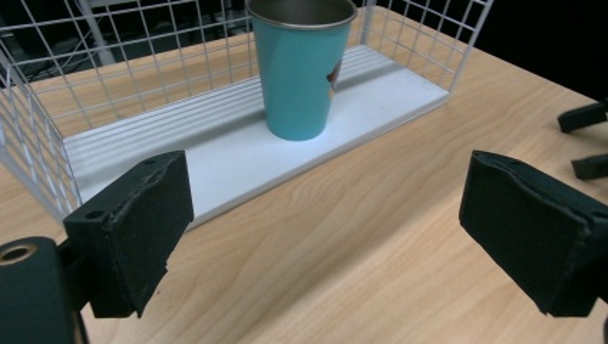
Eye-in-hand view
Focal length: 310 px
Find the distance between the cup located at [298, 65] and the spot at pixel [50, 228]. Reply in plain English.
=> Approximately 23.1 centimetres.
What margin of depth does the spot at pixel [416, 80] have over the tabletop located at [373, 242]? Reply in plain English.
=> Around 17.6 centimetres deeper.
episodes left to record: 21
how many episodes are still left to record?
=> 21 episodes
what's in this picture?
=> an open black gripper over a wooden table, facing a teal cup in a white wire rack.
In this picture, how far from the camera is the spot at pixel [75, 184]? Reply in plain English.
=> It's roughly 25.7 centimetres from the lens.
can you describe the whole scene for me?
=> a teal metal cup stands on a white base inside a white wire rack, which sits on a light wood table. two black gripper fingers reach in from the left and right, open with nothing between them. a couple of other black parts poke in at the right edge, and the background is mostly dark.
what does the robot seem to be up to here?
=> it looks like it's either about to pick up the cup from the rack or has just put it there.
